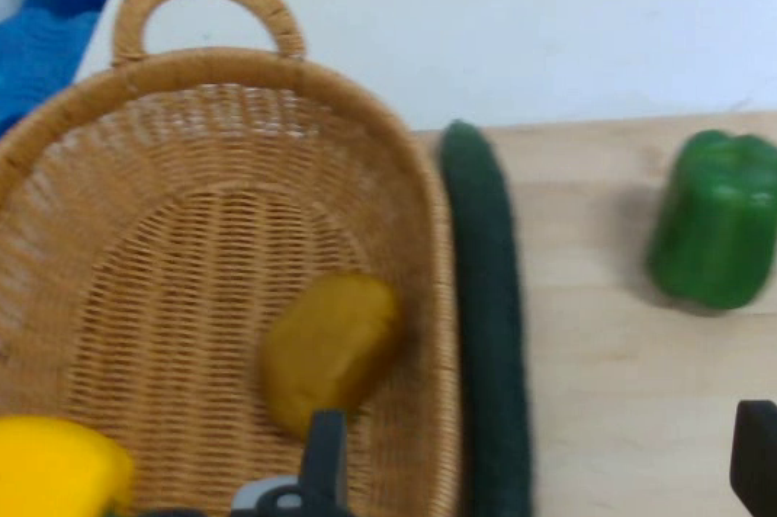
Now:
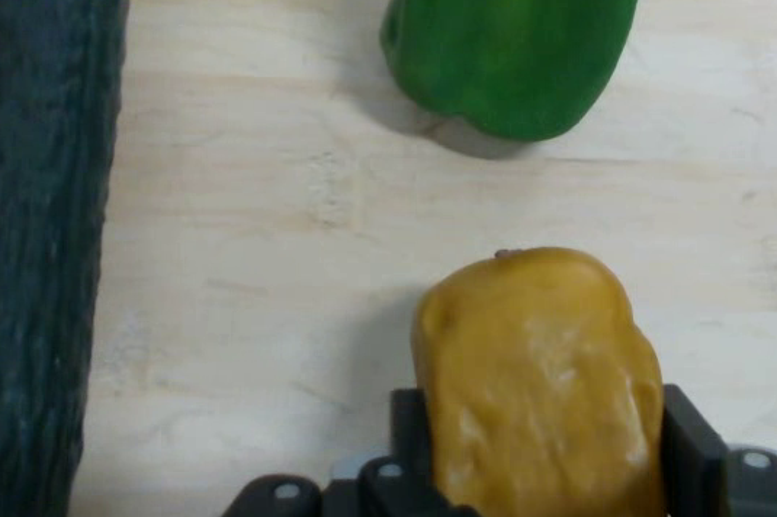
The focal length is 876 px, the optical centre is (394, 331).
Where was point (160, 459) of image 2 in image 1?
[559, 474]
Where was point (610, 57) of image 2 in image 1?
[769, 272]
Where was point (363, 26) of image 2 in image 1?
[631, 252]
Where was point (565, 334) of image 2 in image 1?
hidden
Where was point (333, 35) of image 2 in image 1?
[616, 258]
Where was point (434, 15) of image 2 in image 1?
[676, 257]
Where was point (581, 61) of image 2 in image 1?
[754, 275]
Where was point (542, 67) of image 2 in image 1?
[734, 278]
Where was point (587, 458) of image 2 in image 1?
hidden
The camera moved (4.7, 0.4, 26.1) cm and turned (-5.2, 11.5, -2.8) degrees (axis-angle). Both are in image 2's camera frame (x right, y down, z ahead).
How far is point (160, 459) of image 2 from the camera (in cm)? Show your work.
In image 1: (559, 474)
Lens distortion: small
Corrected for the turn = (559, 474) rotated by (5.2, -11.5, 2.8) degrees = (375, 395)
Disparity in x = 375 - 160 = 215 px
Pixels from centre = 375 - 394 = -19 px
Depth = (focal length * move right - pixels from centre * move ahead) / disparity = (876 * 4.7 - (-19) * 26.1) / 215 = (4117.2 - (-495.9)) / 215 = 4613.1 / 215 = 21.5 cm
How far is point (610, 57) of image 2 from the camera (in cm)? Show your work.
In image 1: (769, 272)
Lens distortion: small
Corrected for the turn = (769, 272) rotated by (5.2, -11.5, 2.8) degrees = (581, 211)
Disparity in y = 211 - 57 = 154 px
Pixels from centre = 211 - 331 = -120 px
Depth = (focal length * move down - pixels from centre * move ahead) / disparity = (876 * 0.4 - (-120) * 26.1) / 154 = (350.4 - (-3132)) / 154 = 3482.4 / 154 = 22.6 cm
